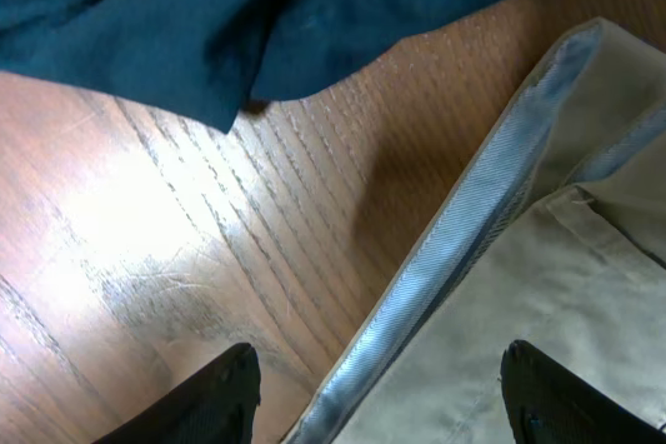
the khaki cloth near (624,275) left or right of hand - right
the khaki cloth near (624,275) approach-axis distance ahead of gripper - 61 mm
